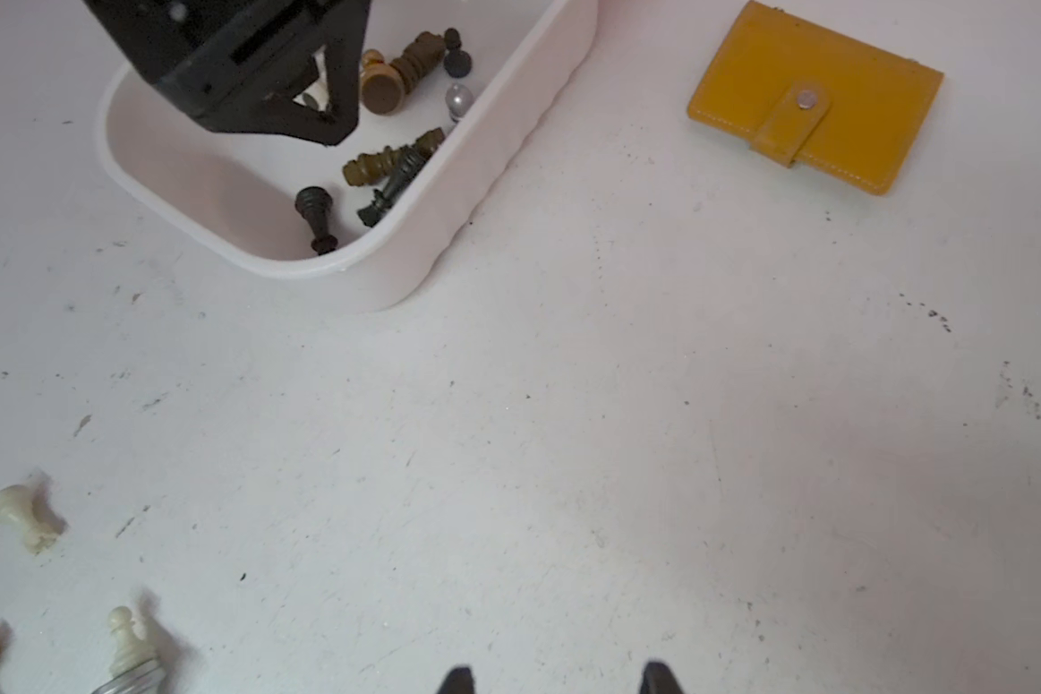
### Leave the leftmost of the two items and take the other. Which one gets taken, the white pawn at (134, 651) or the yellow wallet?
the yellow wallet

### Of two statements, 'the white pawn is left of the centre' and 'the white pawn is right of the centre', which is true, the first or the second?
the first

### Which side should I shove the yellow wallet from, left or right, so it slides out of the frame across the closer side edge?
left

